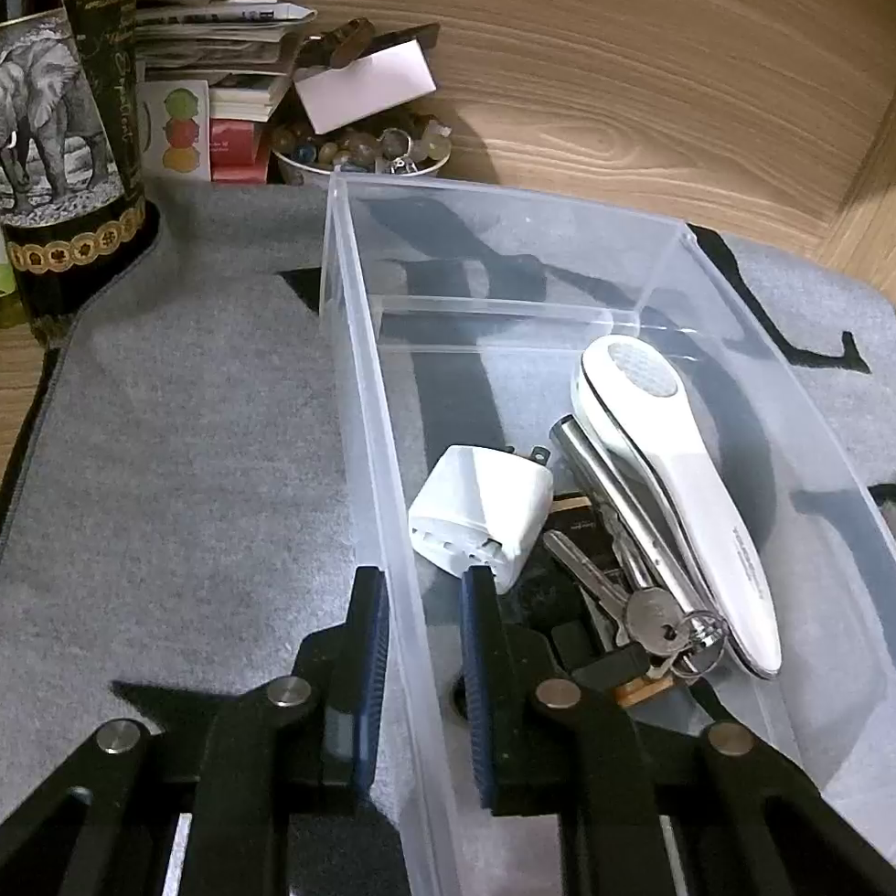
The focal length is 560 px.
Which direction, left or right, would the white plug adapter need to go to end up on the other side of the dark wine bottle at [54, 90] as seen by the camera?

left

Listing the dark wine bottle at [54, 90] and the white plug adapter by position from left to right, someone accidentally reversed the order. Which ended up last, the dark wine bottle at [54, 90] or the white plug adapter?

the dark wine bottle

